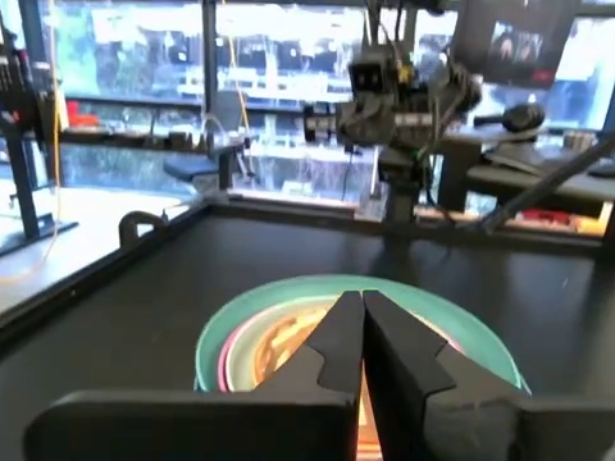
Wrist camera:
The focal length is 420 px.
From this vantage point, how far off is the point at (545,28)?
about 1.10 m
From this vantage point, how far off is the point at (86,249)?
about 2.48 m
From this vantage point, how far off is the point at (149,163)?
about 3.16 m
From this vantage point, how far off is the point at (1,261)?
about 2.26 m
